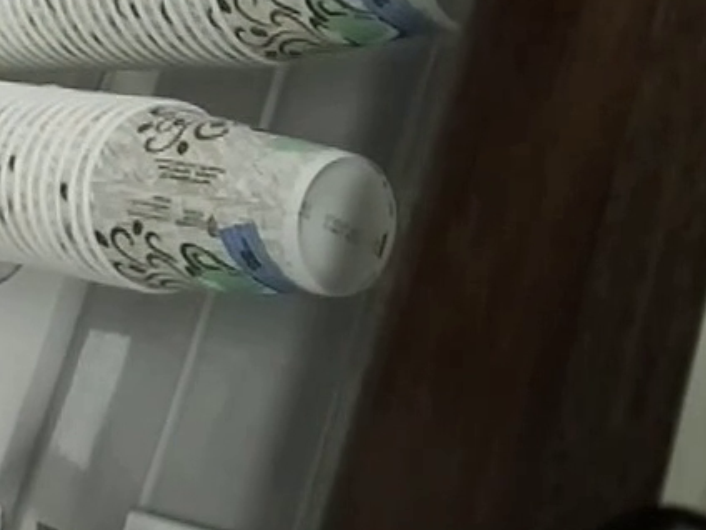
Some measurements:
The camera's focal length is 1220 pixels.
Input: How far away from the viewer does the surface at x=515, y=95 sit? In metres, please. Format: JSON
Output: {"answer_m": 0.20}
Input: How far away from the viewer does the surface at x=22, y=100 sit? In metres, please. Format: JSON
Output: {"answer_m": 0.63}
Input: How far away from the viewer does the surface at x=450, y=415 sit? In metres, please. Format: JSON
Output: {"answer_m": 0.19}
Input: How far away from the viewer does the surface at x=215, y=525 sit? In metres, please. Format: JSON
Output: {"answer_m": 0.66}
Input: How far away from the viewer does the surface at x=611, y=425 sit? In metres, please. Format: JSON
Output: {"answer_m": 0.17}
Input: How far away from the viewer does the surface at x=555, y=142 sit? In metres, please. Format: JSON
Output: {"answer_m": 0.19}
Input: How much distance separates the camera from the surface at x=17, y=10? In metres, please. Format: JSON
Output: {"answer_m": 0.68}
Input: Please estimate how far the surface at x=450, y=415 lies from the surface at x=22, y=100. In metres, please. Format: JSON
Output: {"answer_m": 0.48}
